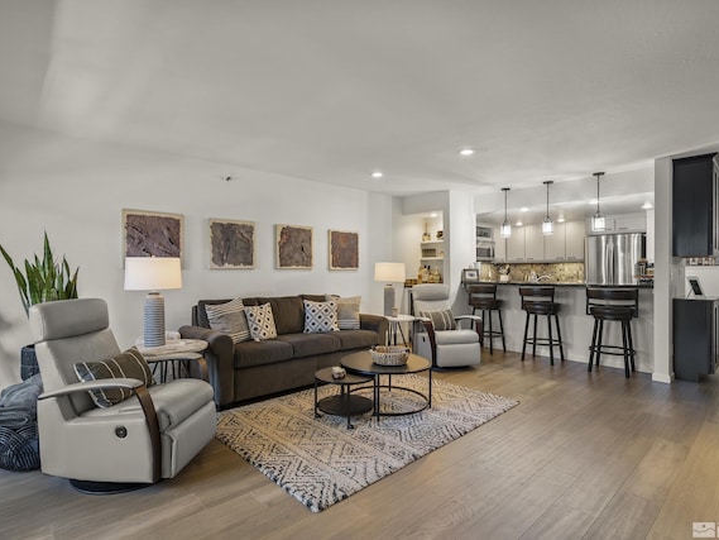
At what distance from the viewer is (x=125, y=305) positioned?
4036 mm

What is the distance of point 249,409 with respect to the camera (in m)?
3.65

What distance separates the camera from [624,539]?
1932mm

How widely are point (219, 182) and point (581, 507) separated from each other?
4.39m

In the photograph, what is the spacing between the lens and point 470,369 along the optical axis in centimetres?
506

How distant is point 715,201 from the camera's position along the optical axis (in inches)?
178

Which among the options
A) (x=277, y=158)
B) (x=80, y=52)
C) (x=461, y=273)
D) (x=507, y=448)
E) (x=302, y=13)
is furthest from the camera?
(x=461, y=273)

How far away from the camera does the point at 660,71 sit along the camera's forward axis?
101 inches

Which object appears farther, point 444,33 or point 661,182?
point 661,182

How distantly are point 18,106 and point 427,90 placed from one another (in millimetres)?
3065

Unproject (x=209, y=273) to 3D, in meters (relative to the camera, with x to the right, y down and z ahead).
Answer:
(-1.71, 0.04, 4.66)

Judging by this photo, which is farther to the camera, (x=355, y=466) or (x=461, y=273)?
(x=461, y=273)

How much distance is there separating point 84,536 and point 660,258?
215 inches

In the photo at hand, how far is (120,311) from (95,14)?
2821mm

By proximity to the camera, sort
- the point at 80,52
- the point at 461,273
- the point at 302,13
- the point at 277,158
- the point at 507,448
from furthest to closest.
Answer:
the point at 461,273 > the point at 277,158 > the point at 507,448 > the point at 80,52 > the point at 302,13

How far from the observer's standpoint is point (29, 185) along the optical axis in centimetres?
356

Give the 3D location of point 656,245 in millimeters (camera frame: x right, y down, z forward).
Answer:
(3259, -264, 4618)

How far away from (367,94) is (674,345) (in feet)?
14.5

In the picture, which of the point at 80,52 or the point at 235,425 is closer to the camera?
the point at 80,52

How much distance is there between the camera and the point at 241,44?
2.24 metres

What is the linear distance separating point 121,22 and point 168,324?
3.04 meters

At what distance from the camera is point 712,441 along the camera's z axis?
3.01 meters

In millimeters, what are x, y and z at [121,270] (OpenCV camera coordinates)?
(-2340, 0, 4031)
